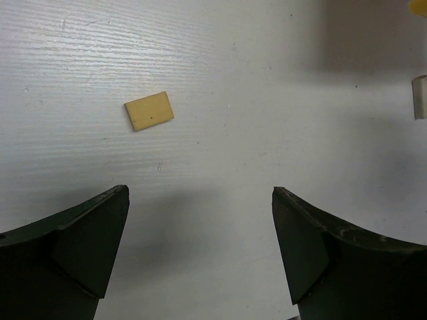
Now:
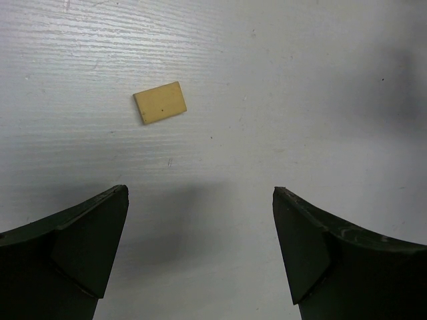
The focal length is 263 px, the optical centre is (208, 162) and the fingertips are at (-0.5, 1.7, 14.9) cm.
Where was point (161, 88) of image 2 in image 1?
[149, 97]
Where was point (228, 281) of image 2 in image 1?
[218, 282]
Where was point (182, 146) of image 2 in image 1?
[171, 151]
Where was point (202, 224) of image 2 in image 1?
[192, 226]
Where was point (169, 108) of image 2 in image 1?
[157, 116]
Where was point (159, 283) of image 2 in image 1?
[152, 285]
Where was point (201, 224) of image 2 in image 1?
[191, 226]
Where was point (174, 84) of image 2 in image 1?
[161, 94]
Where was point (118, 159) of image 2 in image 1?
[111, 164]
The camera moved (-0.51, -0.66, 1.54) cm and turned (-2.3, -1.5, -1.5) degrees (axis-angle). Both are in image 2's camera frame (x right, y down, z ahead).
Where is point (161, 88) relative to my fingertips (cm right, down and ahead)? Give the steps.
In image 1: (149, 97)
Lens distortion: small
With the camera's turn undone = (149, 97) rotated by (2.3, 1.5, 1.5) degrees = (157, 85)
Disparity in x = 157 - 161 = -4 px, too small to triangulate
Depth: about 18.4 cm
Right of the camera = (x - centre x) * depth / focal length = (161 - 208) * 18.4 / 263 = -3.3 cm
Down from the camera = (y - centre y) * depth / focal length = (88 - 162) * 18.4 / 263 = -5.2 cm
Offset = (right, down, depth) - fingertips = (-3.3, -5.2, 18.4) - (-0.5, 1.7, 14.9) = (-2.8, -6.9, 3.5) cm
Between the fingers? no
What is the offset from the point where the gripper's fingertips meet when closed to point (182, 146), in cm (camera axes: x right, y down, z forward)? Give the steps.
In image 1: (171, 151)
Lens distortion: small
With the camera's turn undone = (171, 151) rotated by (2.3, 1.5, 1.5) degrees = (178, 140)
Disparity in y = 140 - 146 = -6 px, too small to triangulate
Depth: about 20.7 cm
Right of the camera = (x - centre x) * depth / focal length = (182 - 208) * 20.7 / 263 = -2.0 cm
Down from the camera = (y - centre y) * depth / focal length = (146 - 162) * 20.7 / 263 = -1.3 cm
Offset = (right, down, depth) - fingertips = (-2.0, -1.3, 20.7) - (-0.5, 1.7, 14.9) = (-1.5, -3.0, 5.8) cm
Between the fingers? no
